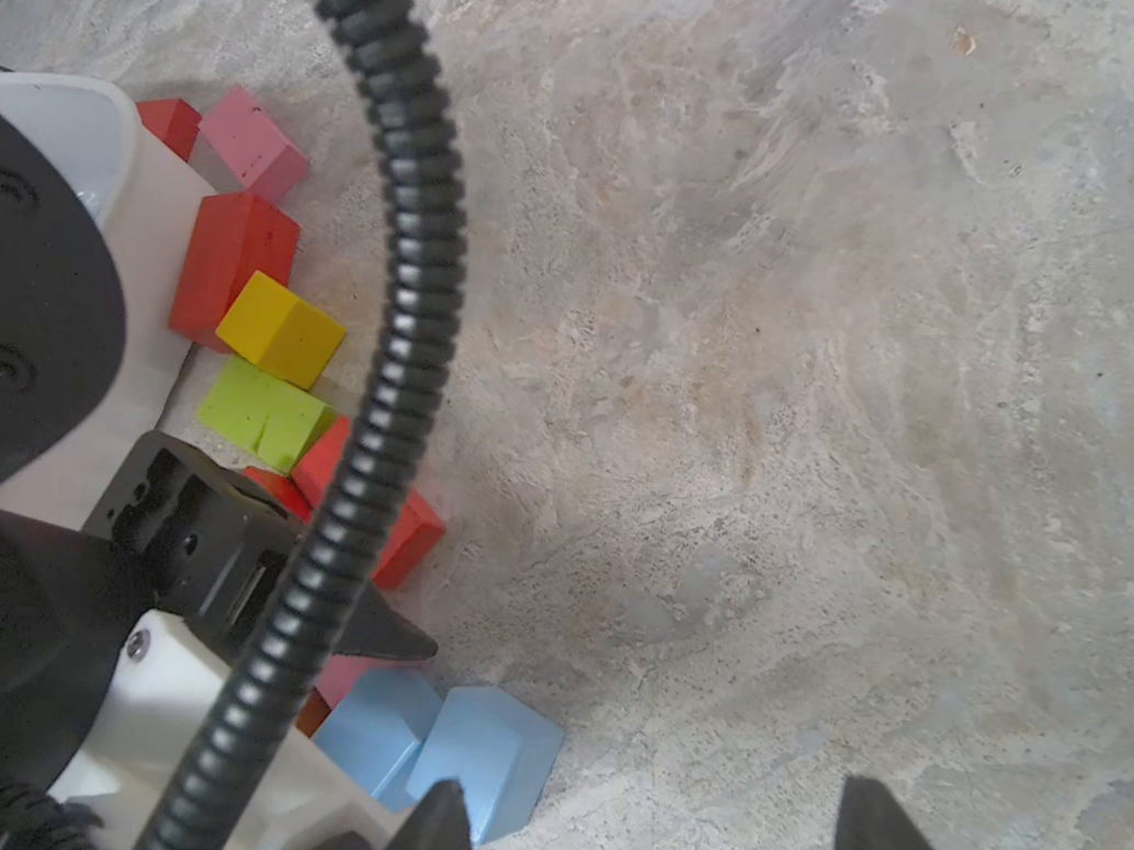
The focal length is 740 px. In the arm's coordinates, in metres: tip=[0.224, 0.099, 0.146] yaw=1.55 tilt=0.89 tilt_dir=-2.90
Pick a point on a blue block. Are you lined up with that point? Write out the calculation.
Blue block: pixel (490, 746)
Spot straight below the gripper: (799, 757)
Offset right in the image ≈ -0.087 m
Offset up in the image ≈ 0.002 m
Image right, in the arm's axes = (cos(yaw), sin(yaw)) = (cos(1.55), sin(1.55)) = (0.021, 1.000)
Image up, in the arm's axes = (-sin(yaw), cos(yaw)) = (-1.000, 0.021)
Move = offset right × image right + offset up × image up = -0.087 × (0.021, 1.000) + 0.002 × (-1.000, 0.021) = (-0.004, -0.087) m
Goal = tip + move = (0.224, 0.099) + (-0.004, -0.087) = (0.220, 0.012) m
Length of the move = √((-0.004)² + (-0.087)²) = 0.087 m
Lined up (within 0.02 m)? 0.087 ≥ 0.02, so no
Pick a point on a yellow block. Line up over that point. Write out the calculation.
Yellow block: pixel (279, 330)
Spot straight below the gripper: (799, 757)
Offset right in the image ≈ -0.192 m
Offset up in the image ≈ 0.142 m
Image right, in the arm's axes = (cos(yaw), sin(yaw)) = (cos(1.55), sin(1.55)) = (0.021, 1.000)
Image up, in the arm's axes = (-sin(yaw), cos(yaw)) = (-1.000, 0.021)
Move = offset right × image right + offset up × image up = -0.192 × (0.021, 1.000) + 0.142 × (-1.000, 0.021) = (-0.146, -0.189) m
Goal = tip + move = (0.224, 0.099) + (-0.146, -0.189) = (0.078, -0.090) m
Length of the move = √((-0.146)² + (-0.189)²) = 0.239 m
Lined up already (within 0.02 m)? 0.239 ≥ 0.02, so no
